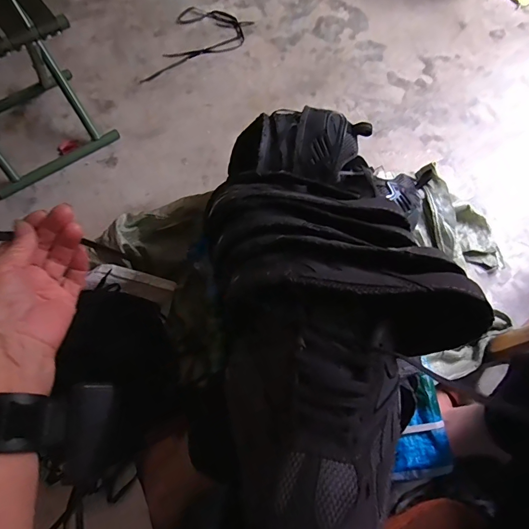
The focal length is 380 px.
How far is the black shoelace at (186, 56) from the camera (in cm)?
107.7
